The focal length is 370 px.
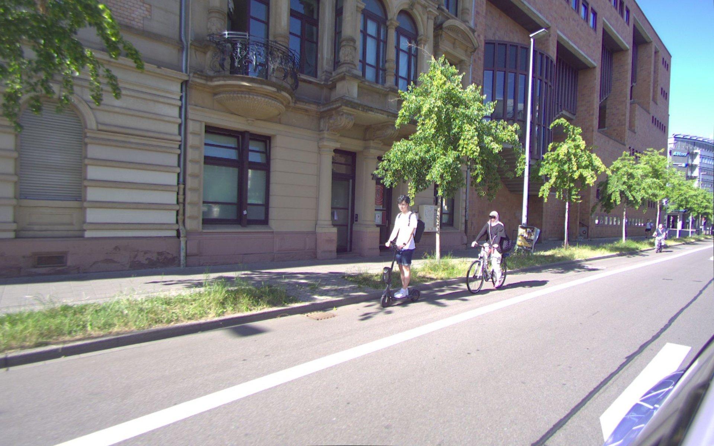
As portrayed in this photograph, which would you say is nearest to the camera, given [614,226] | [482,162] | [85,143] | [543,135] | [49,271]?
[49,271]

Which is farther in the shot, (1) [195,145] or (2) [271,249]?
(2) [271,249]

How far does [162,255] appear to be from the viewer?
28.6ft

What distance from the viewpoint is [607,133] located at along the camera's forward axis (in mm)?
29368

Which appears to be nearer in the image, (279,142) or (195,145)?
(195,145)

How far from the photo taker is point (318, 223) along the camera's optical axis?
37.4 feet

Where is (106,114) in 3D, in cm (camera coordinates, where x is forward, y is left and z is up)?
(802, 534, 218)

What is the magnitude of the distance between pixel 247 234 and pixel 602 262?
13762mm

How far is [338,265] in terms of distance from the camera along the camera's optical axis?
10313 mm

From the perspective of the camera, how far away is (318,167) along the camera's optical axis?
37.5 ft

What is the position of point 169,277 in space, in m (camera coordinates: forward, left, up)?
(7.62, 3.77, -1.17)

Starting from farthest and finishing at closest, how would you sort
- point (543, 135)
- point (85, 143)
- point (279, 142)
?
1. point (543, 135)
2. point (279, 142)
3. point (85, 143)

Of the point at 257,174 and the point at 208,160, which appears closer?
the point at 208,160

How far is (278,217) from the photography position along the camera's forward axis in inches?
417

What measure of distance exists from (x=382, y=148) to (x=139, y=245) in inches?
321

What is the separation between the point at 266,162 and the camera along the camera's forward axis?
10.7 meters

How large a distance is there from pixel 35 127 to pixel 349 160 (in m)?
8.67

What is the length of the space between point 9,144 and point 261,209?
18.0 ft

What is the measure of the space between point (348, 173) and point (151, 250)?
660 centimetres

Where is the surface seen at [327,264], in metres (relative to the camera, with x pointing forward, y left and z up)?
(10.35, 0.69, -1.23)

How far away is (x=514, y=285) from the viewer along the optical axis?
902cm

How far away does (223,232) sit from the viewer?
961cm

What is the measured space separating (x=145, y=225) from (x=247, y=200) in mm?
2748
